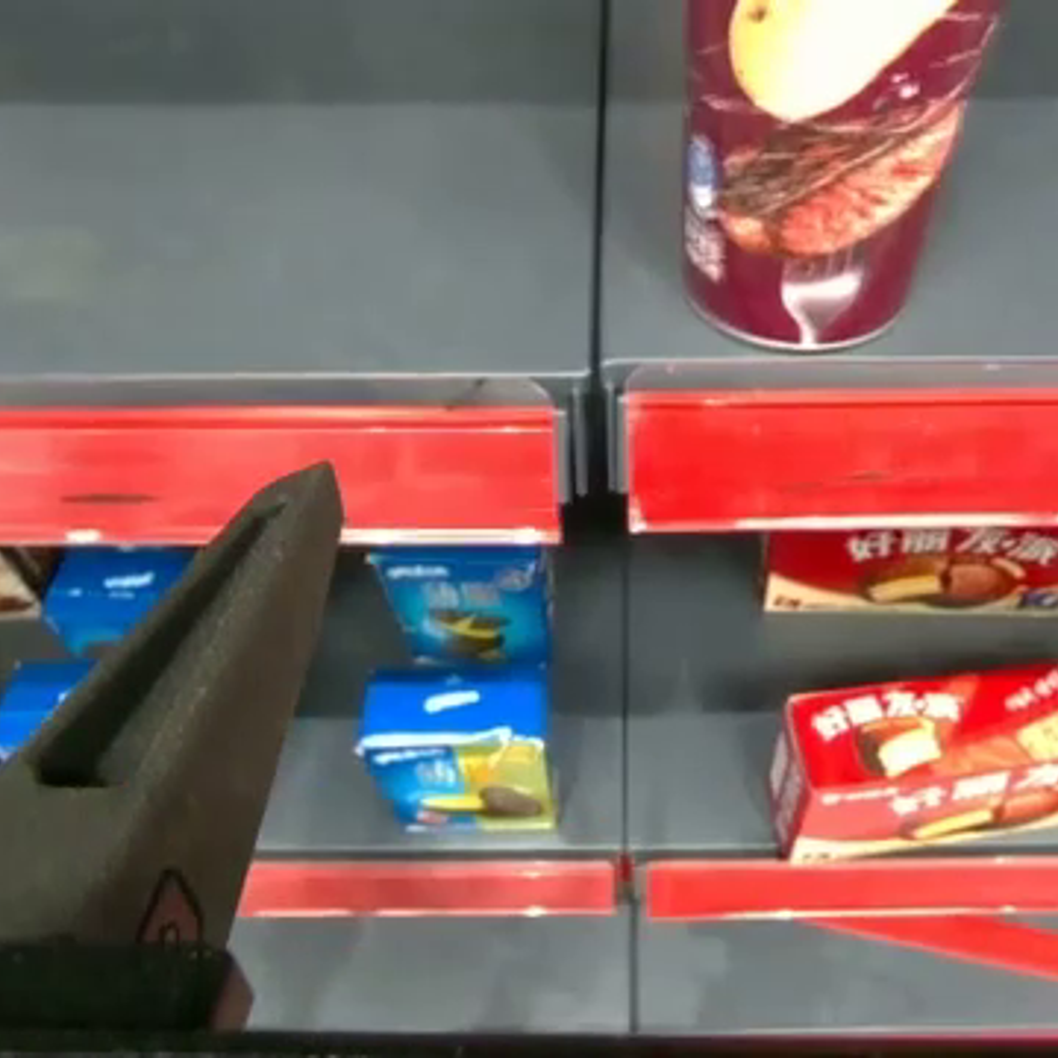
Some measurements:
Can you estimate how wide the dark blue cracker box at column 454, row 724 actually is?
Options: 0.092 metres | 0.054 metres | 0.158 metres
0.092 metres
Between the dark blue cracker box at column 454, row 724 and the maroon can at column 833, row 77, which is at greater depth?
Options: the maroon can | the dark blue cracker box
the dark blue cracker box
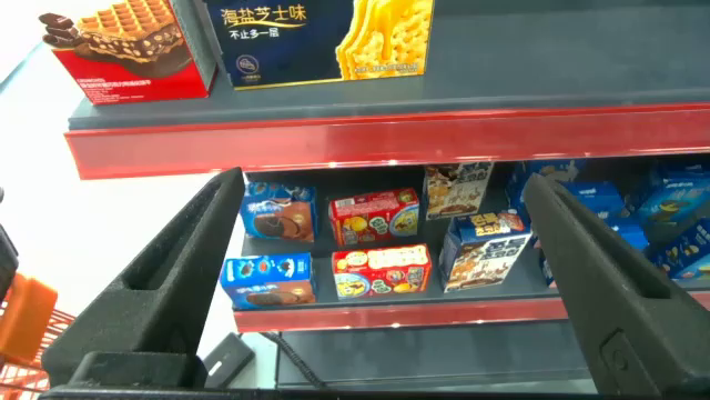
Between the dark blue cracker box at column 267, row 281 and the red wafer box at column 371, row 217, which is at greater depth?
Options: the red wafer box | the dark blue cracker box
the red wafer box
